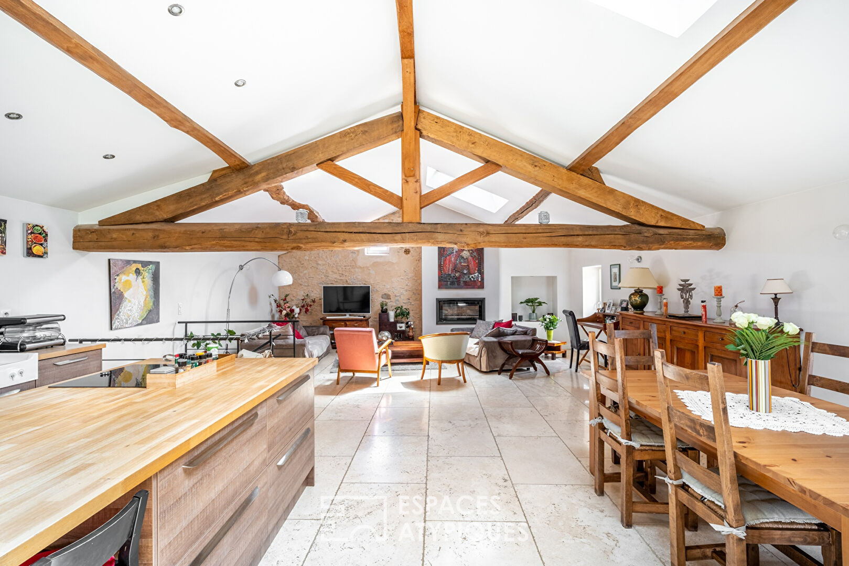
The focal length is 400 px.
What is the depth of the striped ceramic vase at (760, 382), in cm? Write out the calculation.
Endpoints: (759, 359), (759, 412)
Real size ≈ 25.0 cm
Apparent size = 412 - 359 = 53 px
Depth = focal length * real size / apparent size = 400 * 25.0 / 53 = 188.7 cm
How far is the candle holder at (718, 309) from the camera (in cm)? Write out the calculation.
Endpoints: (719, 296), (719, 322)
Real size ≈ 28.0 cm
Apparent size = 322 - 296 = 26 px
Depth = focal length * real size / apparent size = 400 * 28.0 / 26 = 430.8 cm
